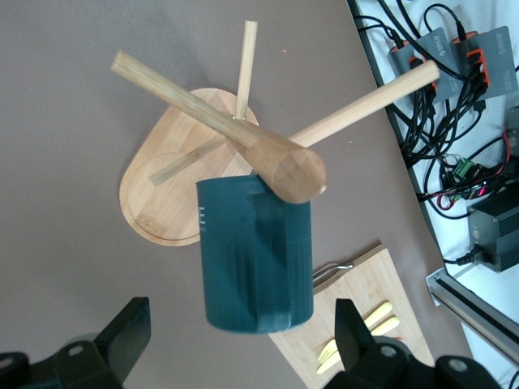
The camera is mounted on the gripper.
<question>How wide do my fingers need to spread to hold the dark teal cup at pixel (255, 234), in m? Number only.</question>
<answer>0.070</answer>
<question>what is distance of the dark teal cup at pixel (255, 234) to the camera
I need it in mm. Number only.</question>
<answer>181</answer>
